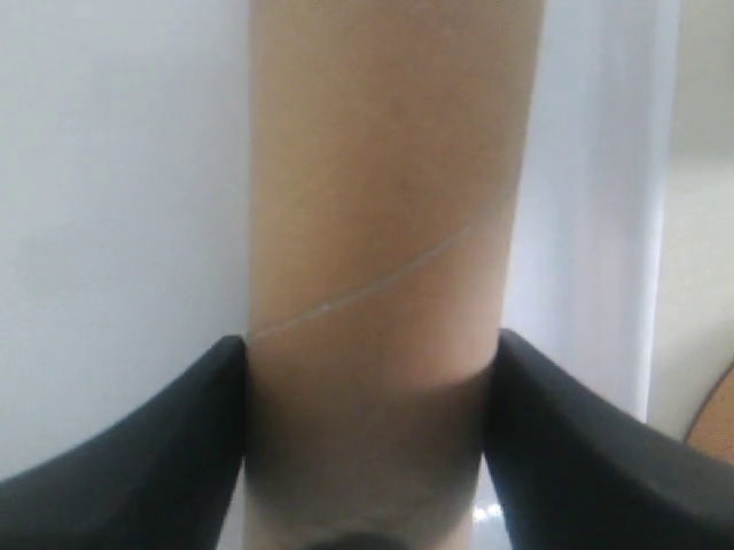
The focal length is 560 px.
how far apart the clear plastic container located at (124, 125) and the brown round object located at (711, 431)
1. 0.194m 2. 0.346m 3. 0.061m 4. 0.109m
1

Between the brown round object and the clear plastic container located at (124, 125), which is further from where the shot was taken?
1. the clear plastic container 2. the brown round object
2

